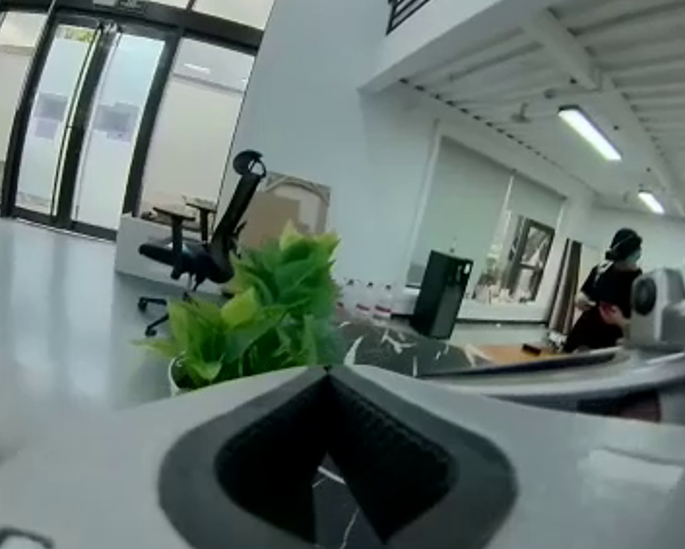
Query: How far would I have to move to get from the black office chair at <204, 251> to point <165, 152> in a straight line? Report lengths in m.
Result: Approximately 1.95 meters.
